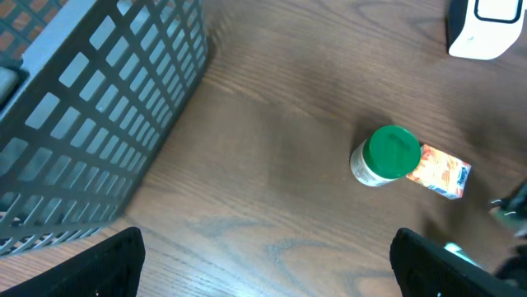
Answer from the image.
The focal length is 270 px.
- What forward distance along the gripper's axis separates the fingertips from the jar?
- 22.0 cm
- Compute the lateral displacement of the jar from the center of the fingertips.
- right 14.8 cm
